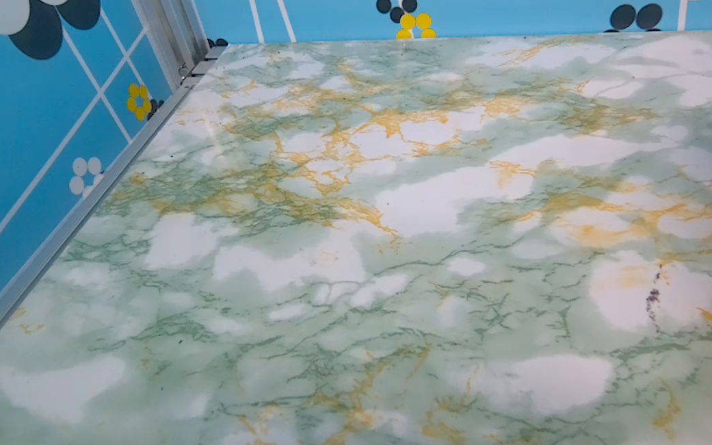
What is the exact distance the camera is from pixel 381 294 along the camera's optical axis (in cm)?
22.6

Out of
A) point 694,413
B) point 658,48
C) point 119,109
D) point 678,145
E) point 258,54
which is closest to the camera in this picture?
point 694,413

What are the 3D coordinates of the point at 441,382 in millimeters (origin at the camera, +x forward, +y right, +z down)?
(192, 37, 62)

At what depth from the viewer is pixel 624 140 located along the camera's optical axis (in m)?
0.28

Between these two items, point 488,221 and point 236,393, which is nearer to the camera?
point 236,393

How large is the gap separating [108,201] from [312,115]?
151 mm

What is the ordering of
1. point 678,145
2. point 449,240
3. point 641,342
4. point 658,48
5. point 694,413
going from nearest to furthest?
point 694,413
point 641,342
point 449,240
point 678,145
point 658,48

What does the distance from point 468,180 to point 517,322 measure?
0.10 metres

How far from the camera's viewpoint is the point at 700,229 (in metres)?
0.22

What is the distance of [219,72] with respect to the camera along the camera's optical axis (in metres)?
0.42

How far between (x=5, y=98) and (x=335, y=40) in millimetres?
266

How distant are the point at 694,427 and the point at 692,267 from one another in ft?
0.25

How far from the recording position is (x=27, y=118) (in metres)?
0.32

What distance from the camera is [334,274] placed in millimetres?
240

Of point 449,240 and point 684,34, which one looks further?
point 684,34

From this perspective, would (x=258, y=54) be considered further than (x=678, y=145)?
Yes

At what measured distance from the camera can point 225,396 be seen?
203mm

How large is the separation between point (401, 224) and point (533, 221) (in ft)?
0.23

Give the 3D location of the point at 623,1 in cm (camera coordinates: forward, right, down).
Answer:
(37.6, 22.6, -17.4)

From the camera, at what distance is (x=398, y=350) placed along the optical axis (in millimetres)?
204

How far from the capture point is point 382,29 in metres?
0.43

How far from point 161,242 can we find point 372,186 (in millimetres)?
130

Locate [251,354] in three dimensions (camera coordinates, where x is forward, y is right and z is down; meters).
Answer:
(0.215, -0.047, 0.056)
